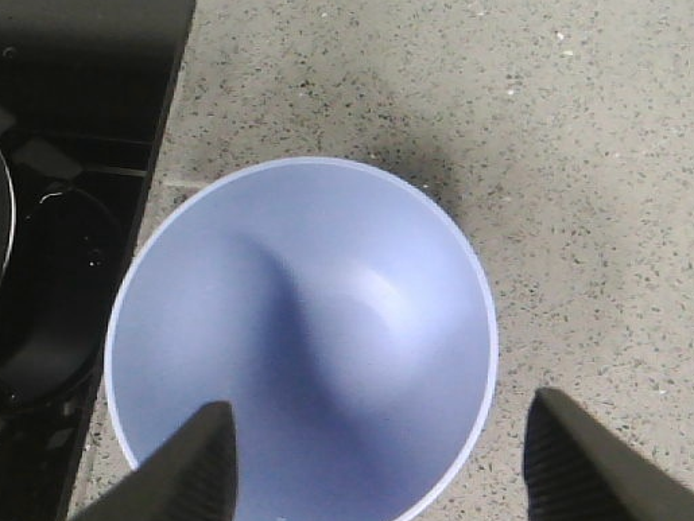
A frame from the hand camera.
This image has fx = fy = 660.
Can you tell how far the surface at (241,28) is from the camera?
It's 377 millimeters away.
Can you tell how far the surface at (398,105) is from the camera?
It's 349 millimeters away.
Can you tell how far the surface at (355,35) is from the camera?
It's 365 millimeters away.
